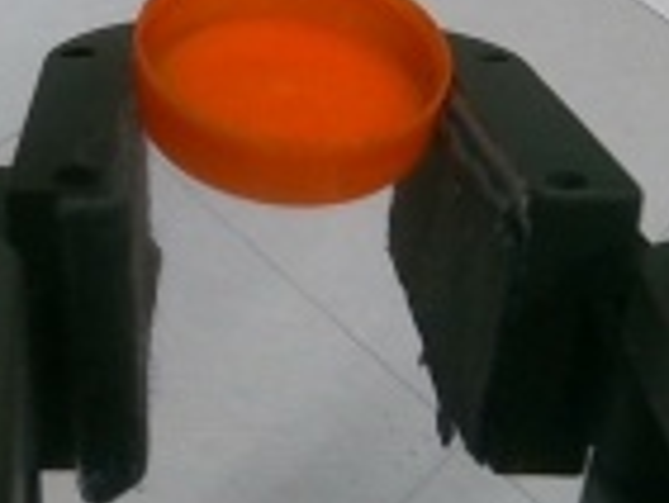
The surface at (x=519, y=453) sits 93 mm from the camera.
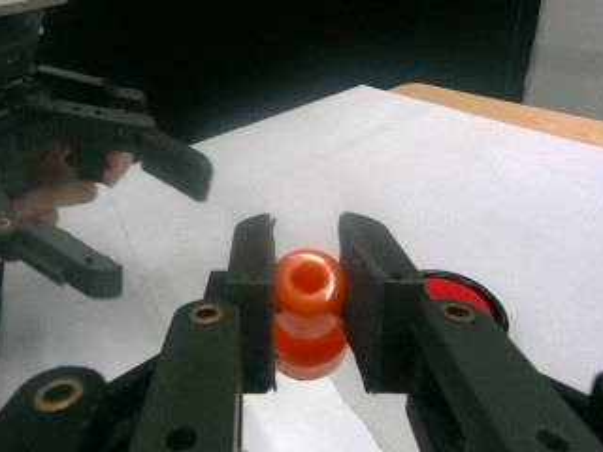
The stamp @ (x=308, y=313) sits 91 mm from the camera.
